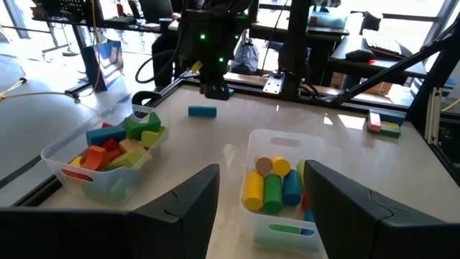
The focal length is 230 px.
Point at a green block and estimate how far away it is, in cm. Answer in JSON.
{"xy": [134, 128], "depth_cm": 42.4}
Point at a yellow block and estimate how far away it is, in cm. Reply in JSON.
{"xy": [253, 195], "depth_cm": 36.8}
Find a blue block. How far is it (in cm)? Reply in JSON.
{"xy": [197, 111], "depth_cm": 62.5}
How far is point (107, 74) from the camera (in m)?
2.772
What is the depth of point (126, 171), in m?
0.370
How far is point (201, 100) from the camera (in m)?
0.705
